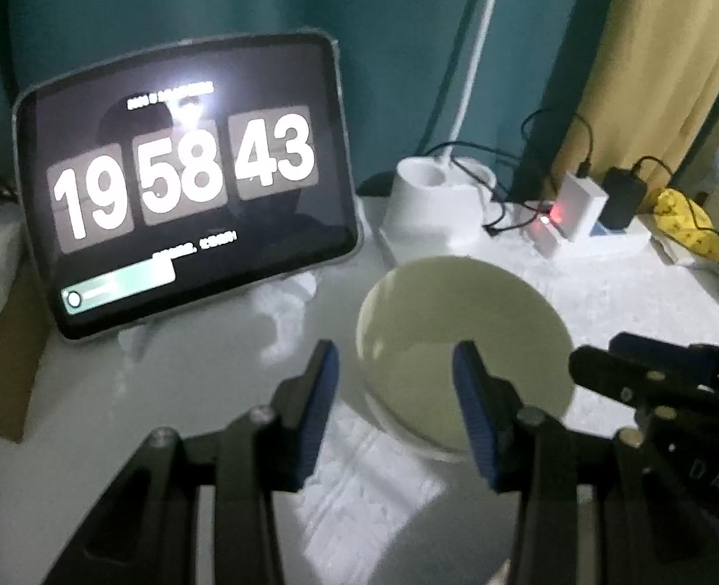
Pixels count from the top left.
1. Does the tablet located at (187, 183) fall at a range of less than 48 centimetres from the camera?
yes
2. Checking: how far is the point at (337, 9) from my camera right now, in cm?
It's about 19.9 centimetres away.
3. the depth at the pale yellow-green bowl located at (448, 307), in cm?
21.2 centimetres from the camera.
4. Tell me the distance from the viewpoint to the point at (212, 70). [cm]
I'd say 18.0 centimetres.
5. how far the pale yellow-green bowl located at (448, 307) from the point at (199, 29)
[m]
I'd say 0.286 metres.
